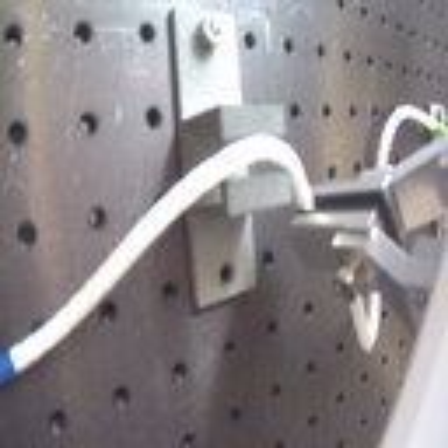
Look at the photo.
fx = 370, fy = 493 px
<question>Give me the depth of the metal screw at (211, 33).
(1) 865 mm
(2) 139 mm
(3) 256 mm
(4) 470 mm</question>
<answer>2</answer>
